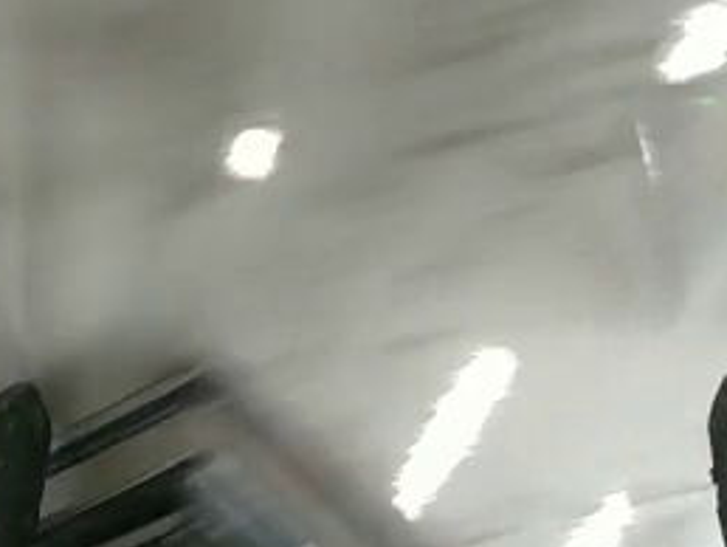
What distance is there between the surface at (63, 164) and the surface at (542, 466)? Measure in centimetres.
I get 9.0 cm.

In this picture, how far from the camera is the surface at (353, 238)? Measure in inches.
Its depth is about 5.5 in.

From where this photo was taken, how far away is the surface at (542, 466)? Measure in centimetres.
17.5 cm or so.

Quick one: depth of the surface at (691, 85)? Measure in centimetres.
13.1 cm.

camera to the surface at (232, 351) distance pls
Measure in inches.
Close to 5.9 in.

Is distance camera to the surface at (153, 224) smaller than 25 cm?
Yes

